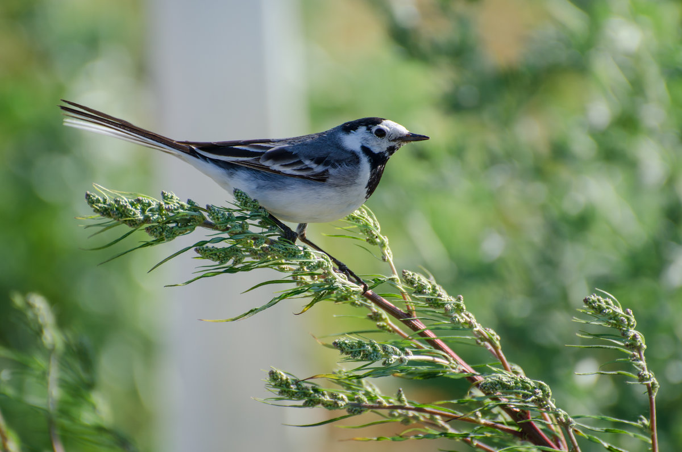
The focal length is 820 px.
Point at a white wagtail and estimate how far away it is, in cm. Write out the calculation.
Pixel: (281, 166)
Edge pixels: (65, 122), (379, 179)
Apparent size = sqrt((379 - 65)^2 + (179 - 122)^2) = 319 px
Real size ≈ 15.5 cm
Depth = focal length * real size / apparent size = 820 * 15.5 / 319 = 39.8 cm
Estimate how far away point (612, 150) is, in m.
0.540
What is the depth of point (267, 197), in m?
0.386
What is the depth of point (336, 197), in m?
0.378
